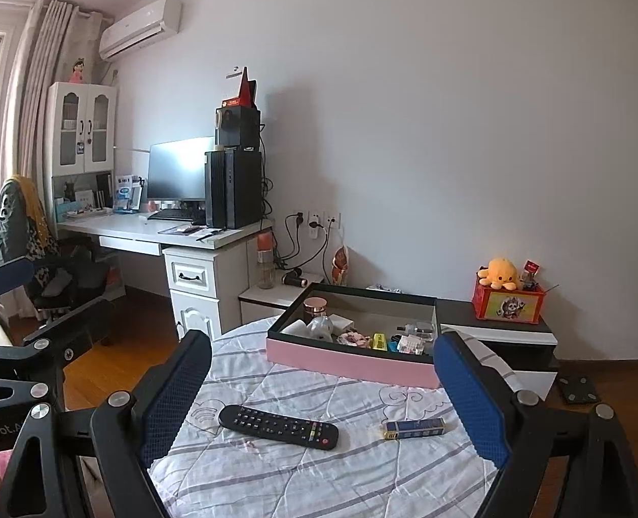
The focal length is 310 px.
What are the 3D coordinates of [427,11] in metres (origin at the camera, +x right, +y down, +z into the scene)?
(0.555, -1.261, 1.151)

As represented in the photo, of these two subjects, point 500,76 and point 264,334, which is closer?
point 264,334

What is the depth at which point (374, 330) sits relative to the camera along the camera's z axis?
0.596 m

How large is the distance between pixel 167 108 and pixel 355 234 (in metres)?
1.486

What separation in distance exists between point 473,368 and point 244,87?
5.032ft

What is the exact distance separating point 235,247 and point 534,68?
1.723 metres

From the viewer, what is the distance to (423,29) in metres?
1.189

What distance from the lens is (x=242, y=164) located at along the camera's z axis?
137.1cm

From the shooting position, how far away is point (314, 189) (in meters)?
1.561

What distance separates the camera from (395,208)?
1.464 metres

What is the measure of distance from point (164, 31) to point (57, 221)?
1.511 metres

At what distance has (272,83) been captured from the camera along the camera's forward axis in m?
1.490

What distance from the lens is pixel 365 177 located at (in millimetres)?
1470

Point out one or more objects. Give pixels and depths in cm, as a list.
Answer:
- pink tray (352,363): 45.1 cm
- remote (278,426): 34.1 cm
- small blue box (413,429): 33.5 cm

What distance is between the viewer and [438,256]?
4.766 ft

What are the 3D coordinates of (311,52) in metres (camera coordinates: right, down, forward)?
(-0.038, -1.082, 1.387)

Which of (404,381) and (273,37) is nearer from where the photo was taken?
(404,381)

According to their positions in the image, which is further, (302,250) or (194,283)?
(302,250)
